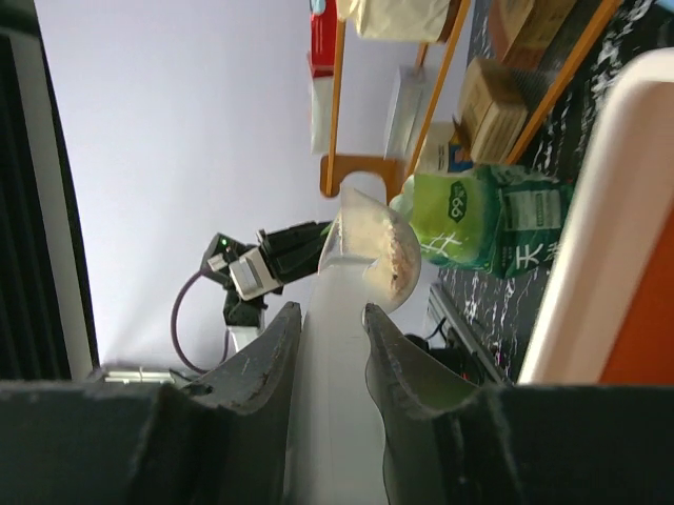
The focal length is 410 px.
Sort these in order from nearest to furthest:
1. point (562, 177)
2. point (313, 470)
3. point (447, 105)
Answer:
point (313, 470) → point (562, 177) → point (447, 105)

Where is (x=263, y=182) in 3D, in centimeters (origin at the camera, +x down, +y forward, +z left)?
(-18.2, 100.8, 18.9)

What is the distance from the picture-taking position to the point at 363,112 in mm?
953

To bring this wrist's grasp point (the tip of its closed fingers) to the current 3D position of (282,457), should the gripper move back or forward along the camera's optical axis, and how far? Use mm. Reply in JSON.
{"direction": "back", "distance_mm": 60}

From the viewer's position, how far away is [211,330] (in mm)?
1155

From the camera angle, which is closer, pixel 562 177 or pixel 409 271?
pixel 409 271

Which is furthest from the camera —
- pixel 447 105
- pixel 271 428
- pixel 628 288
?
pixel 447 105

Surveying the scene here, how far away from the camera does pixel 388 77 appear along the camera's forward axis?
3.042 ft

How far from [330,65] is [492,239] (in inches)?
13.55

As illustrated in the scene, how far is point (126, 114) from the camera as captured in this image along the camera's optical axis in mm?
948

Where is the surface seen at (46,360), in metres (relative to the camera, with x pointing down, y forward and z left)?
(0.634, 2.496, 1.802)

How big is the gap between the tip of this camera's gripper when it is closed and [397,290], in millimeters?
32

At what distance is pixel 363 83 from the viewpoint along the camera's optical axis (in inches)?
36.66

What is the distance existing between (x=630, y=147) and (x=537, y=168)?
421 millimetres

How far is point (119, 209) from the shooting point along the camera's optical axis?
3.378 feet

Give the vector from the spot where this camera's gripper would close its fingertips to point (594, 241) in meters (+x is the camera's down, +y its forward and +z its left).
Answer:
(-0.028, 0.070, -0.138)

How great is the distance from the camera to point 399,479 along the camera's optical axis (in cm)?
7.2

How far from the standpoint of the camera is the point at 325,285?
0.15 m

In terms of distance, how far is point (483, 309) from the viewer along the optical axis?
2.482 ft

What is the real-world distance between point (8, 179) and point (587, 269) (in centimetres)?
287.1

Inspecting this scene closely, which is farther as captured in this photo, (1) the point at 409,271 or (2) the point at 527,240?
(2) the point at 527,240

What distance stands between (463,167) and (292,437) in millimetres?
674

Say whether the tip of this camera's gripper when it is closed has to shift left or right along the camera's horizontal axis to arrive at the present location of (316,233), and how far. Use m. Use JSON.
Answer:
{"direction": "left", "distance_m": 0.031}

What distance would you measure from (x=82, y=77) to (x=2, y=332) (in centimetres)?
198.8

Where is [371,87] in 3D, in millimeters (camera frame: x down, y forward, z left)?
(-385, 935, -68)

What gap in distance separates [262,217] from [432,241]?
658 mm

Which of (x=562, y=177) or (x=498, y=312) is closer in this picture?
(x=562, y=177)
